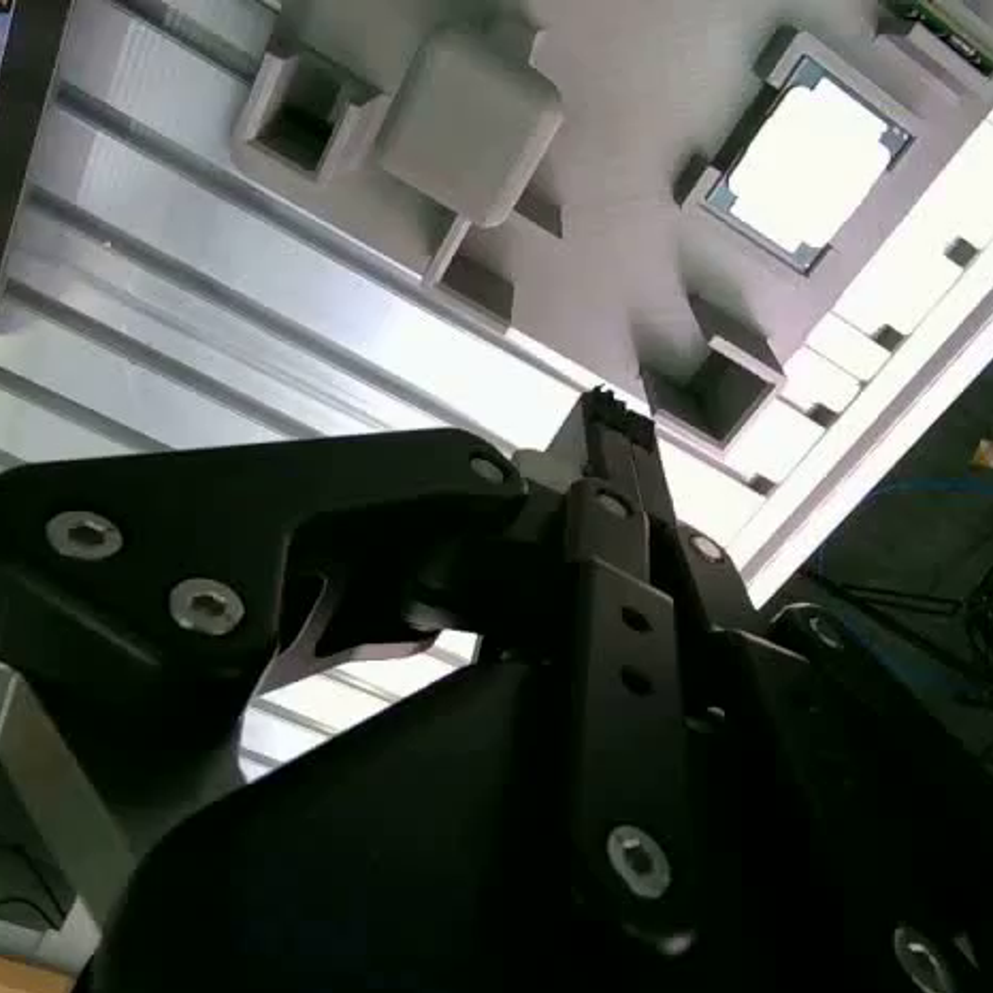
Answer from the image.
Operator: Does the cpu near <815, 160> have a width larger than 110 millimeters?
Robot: Nope.
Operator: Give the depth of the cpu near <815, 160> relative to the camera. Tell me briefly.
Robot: Roughly 277 millimeters.
